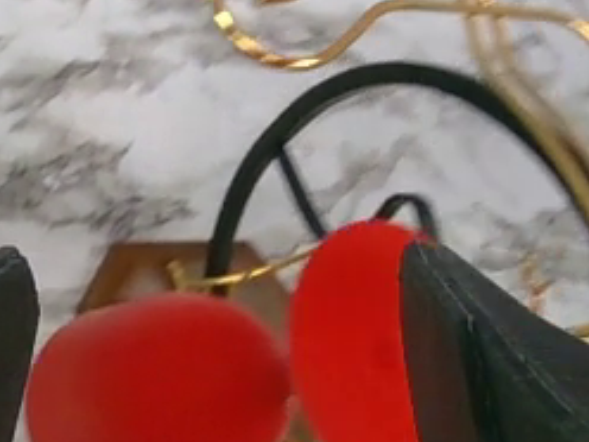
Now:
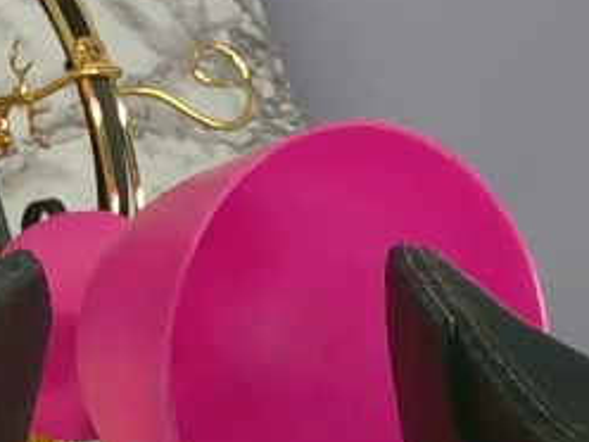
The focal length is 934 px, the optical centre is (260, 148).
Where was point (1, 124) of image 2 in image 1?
hidden
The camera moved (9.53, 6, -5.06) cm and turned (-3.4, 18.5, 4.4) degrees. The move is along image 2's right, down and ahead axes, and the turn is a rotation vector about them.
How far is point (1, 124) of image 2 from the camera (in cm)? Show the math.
In image 1: hidden, so can't triangulate
Estimated depth ≈ 41.2 cm
